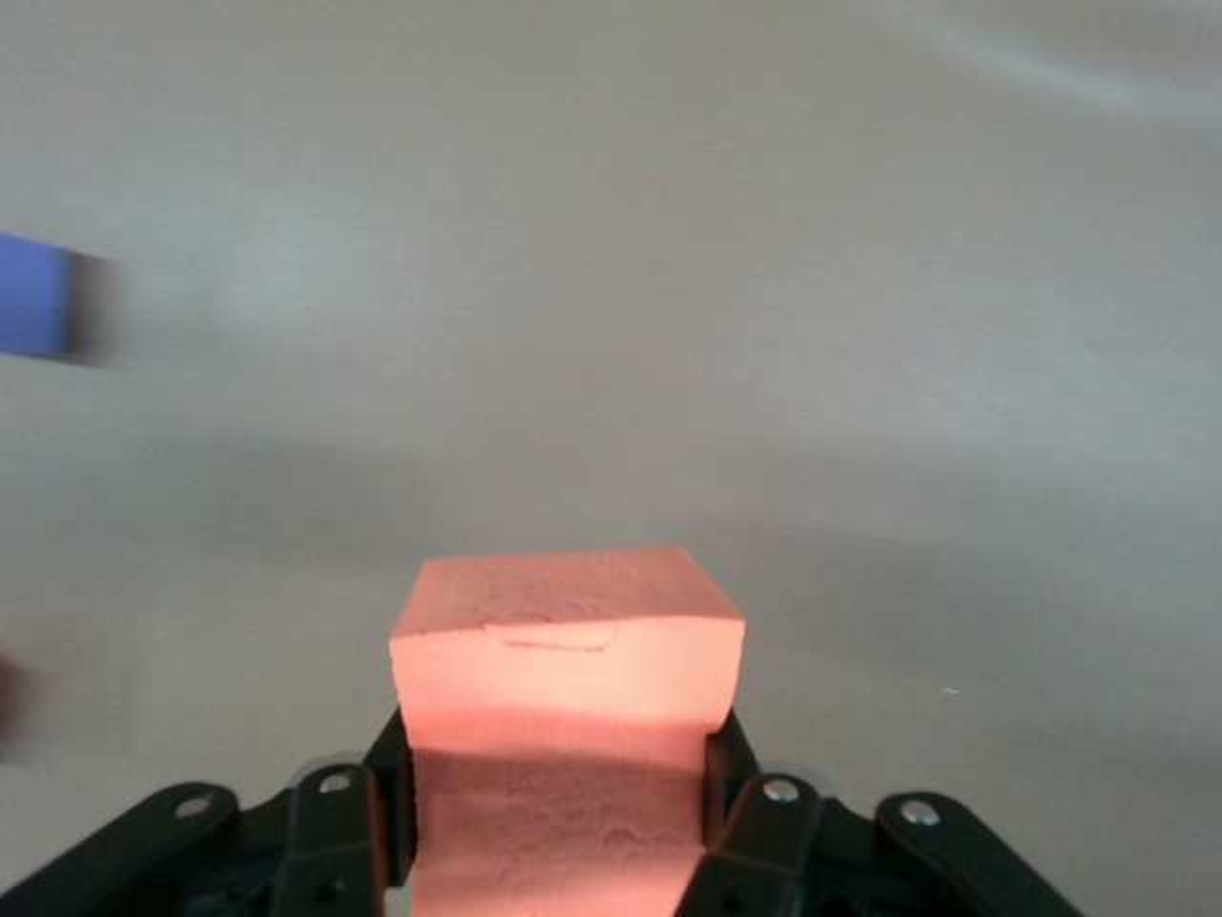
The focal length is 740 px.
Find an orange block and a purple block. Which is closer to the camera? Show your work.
Orange block: pixel (566, 682), depth ≈ 13.1 cm
Purple block: pixel (35, 268), depth ≈ 38.5 cm
Depths: 13.1 < 38.5
Answer: orange block
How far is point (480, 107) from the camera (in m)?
0.392
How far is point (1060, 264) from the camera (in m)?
0.407
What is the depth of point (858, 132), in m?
0.397
